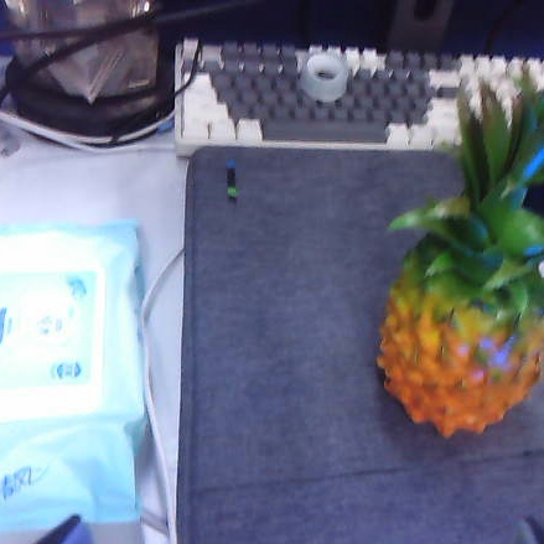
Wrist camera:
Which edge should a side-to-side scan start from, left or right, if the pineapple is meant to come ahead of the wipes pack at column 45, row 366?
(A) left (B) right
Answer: B
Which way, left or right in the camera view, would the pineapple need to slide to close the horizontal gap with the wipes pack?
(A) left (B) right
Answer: A
